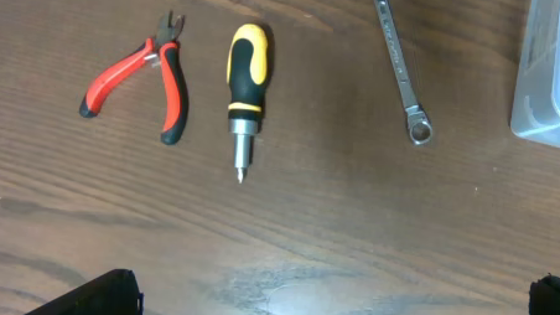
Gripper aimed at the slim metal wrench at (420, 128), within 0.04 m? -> No.
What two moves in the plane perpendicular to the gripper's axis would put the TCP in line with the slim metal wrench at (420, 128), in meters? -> right: 0.066 and down: 0.049
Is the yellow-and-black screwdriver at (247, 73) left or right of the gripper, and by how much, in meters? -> left: 0.066
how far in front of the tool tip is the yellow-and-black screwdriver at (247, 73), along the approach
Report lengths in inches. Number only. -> 8.8
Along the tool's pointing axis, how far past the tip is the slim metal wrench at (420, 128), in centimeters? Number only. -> 22.2
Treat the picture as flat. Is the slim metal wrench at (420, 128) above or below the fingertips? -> Above.
